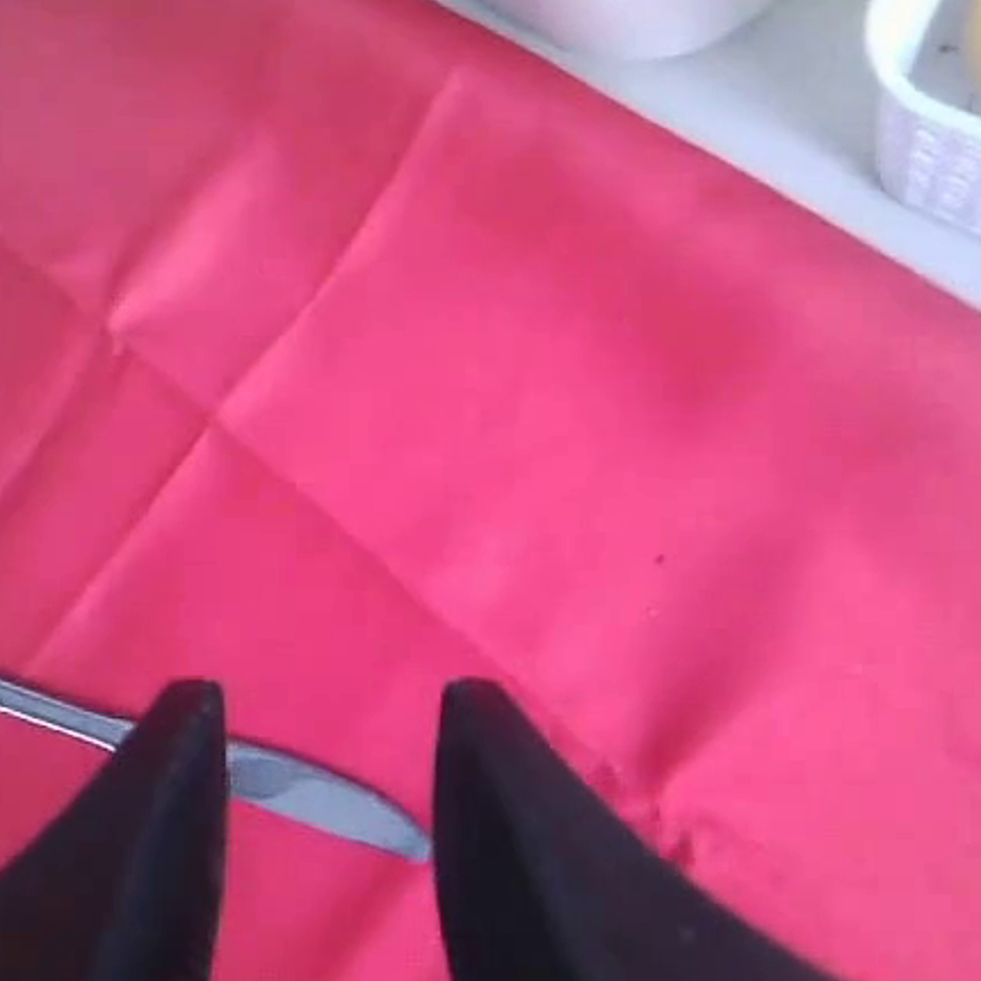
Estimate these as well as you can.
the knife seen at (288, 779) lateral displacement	left 0.01 m
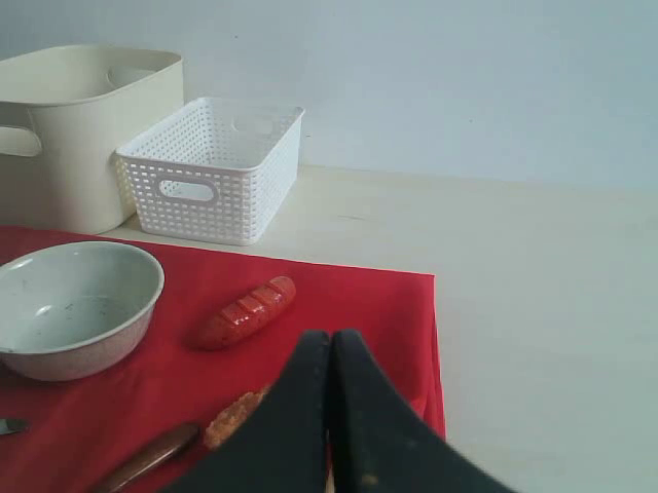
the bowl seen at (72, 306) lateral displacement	left 0.20 m
